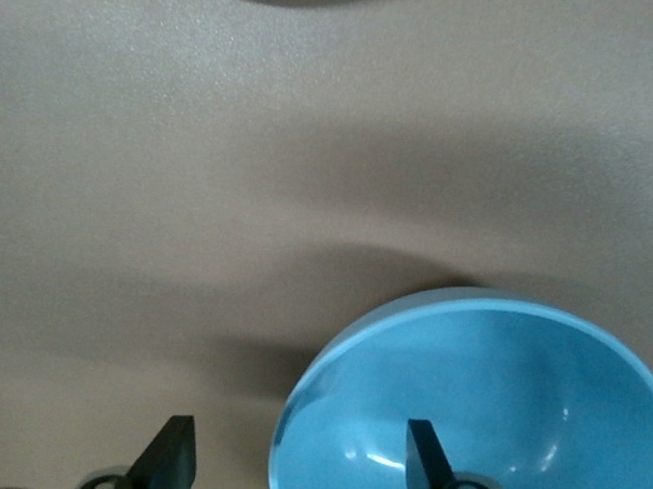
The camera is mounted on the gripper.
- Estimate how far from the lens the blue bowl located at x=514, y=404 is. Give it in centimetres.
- Approximately 20.1 centimetres.
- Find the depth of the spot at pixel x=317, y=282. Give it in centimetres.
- Approximately 19.9 centimetres.
